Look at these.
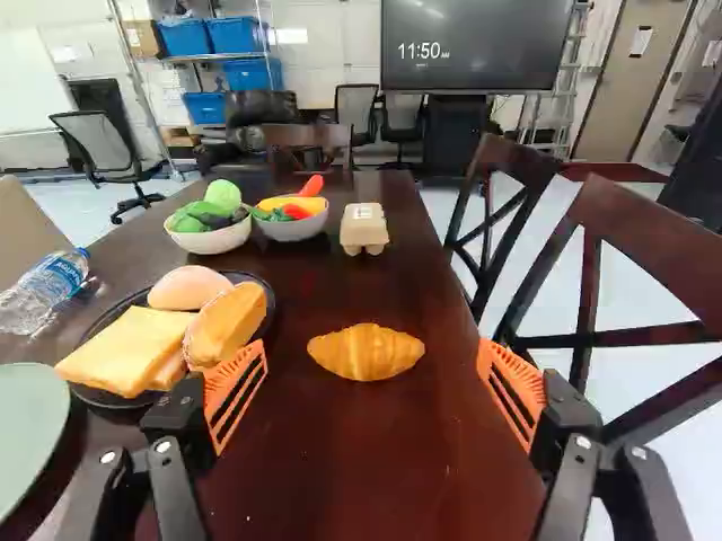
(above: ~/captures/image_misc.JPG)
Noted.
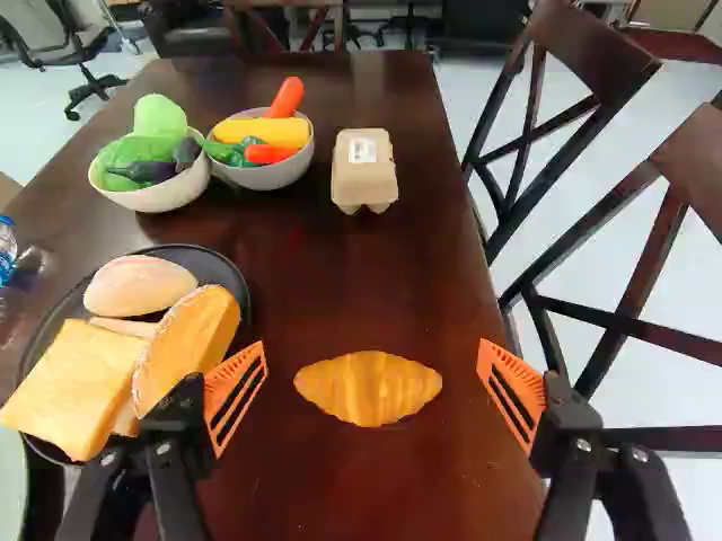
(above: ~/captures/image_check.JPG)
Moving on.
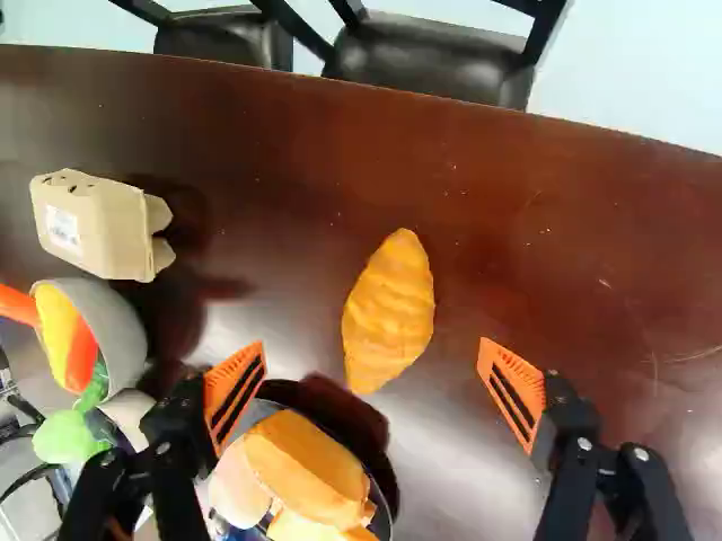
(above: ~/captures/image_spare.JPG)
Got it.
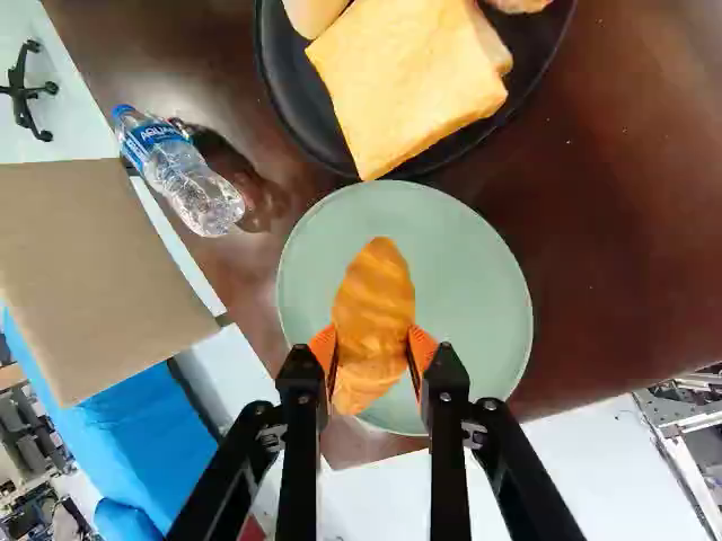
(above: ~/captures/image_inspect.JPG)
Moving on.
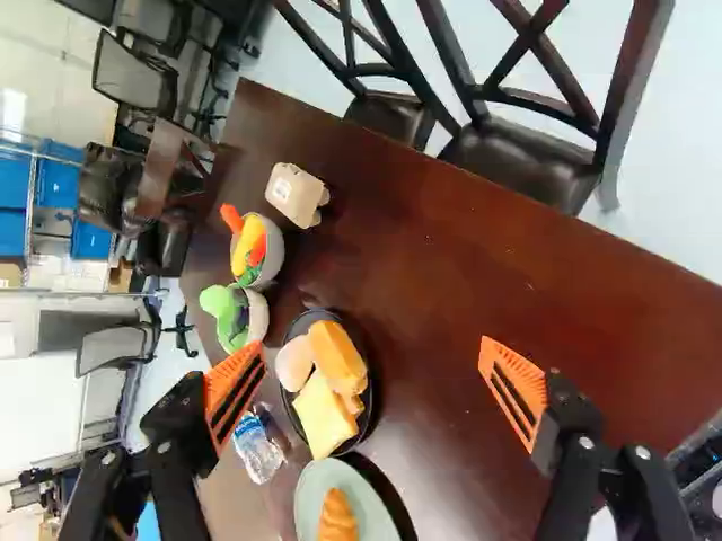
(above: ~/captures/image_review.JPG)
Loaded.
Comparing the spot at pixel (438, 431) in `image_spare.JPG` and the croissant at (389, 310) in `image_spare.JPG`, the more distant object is the spot at pixel (438, 431) in `image_spare.JPG`.
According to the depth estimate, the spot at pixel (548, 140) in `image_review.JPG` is twenty-four inches from the camera.
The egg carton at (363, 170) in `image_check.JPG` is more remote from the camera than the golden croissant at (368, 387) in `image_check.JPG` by five inches.
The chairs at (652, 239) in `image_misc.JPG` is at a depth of fifteen inches.
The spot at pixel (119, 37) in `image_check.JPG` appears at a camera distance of one hundred five inches.
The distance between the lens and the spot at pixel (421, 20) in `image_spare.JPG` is eighteen inches.
